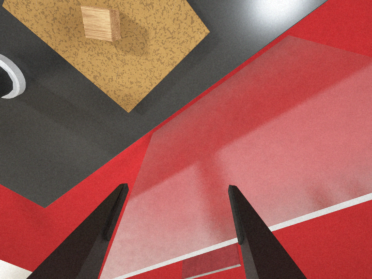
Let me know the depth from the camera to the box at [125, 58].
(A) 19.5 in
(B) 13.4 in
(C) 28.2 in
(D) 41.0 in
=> B
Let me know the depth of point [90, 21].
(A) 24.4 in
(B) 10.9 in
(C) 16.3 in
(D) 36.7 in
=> B
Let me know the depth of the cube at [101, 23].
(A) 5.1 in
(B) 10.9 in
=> B
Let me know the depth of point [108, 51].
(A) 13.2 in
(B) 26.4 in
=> A
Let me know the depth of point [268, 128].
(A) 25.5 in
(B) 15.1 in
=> A
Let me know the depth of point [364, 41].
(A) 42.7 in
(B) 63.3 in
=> A
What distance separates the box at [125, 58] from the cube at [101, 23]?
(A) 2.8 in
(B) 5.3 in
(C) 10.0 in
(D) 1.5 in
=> A
